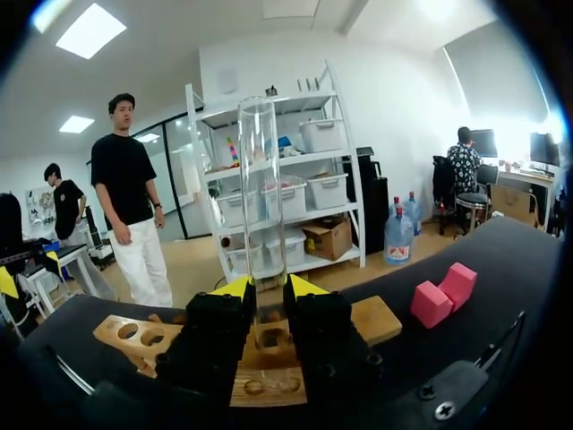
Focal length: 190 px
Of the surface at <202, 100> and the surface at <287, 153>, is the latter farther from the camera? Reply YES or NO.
NO
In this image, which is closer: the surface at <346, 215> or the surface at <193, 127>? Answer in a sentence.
Between the surface at <346, 215> and the surface at <193, 127>, the one more in the foreground is the surface at <193, 127>.
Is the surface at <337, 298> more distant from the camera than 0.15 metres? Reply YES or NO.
NO
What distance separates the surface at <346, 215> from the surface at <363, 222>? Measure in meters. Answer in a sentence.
Between the surface at <346, 215> and the surface at <363, 222>, the distance is 0.22 metres.
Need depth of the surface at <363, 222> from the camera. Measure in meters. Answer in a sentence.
From where the picture was taken, the surface at <363, 222> is about 1.39 metres away.
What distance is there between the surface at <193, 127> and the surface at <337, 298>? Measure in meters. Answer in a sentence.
The surface at <193, 127> and the surface at <337, 298> are 1.46 metres apart.
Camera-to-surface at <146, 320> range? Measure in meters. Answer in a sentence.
The range from the camera to the surface at <146, 320> is 0.21 metres.
